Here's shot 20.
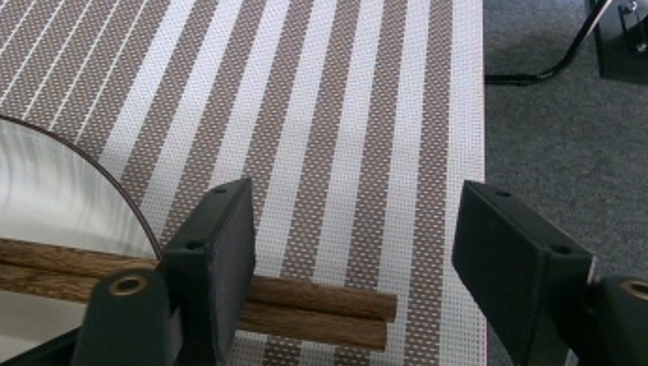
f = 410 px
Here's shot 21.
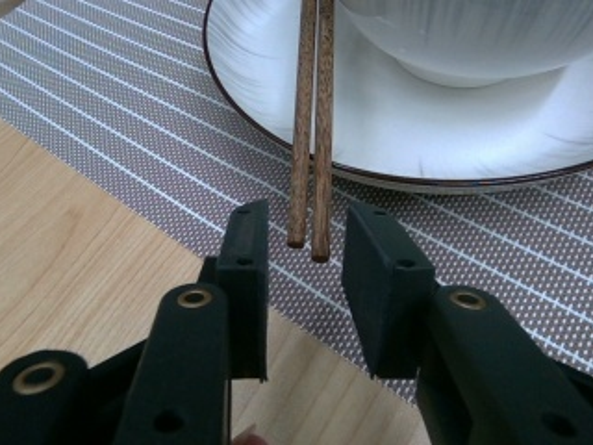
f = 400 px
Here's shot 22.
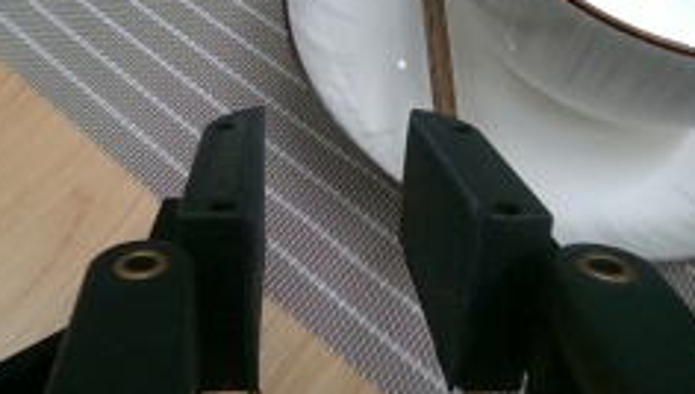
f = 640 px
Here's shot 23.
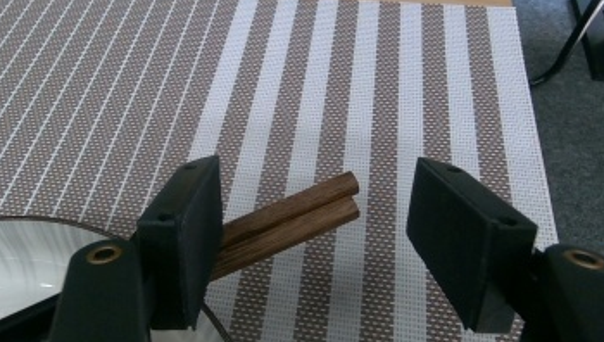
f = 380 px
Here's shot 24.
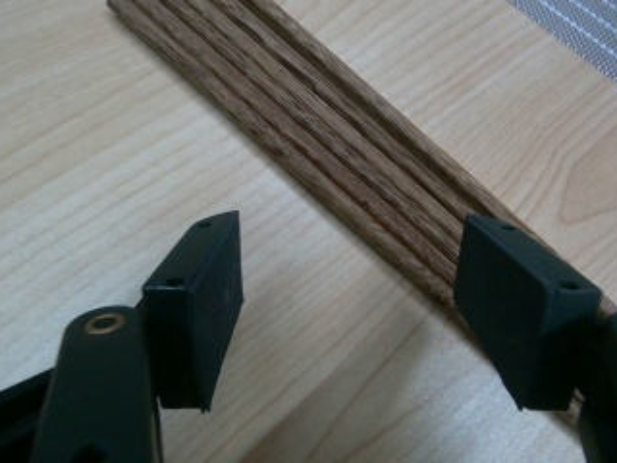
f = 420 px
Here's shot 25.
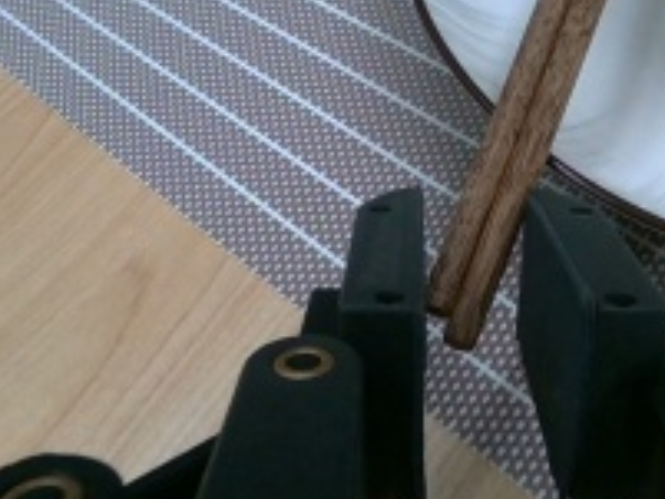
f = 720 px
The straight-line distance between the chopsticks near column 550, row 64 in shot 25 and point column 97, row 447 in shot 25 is 11 cm.
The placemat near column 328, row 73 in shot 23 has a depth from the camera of 18 cm.
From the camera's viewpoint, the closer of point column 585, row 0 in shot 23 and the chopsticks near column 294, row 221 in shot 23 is the chopsticks near column 294, row 221 in shot 23.
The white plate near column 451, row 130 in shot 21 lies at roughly 15 cm from the camera.
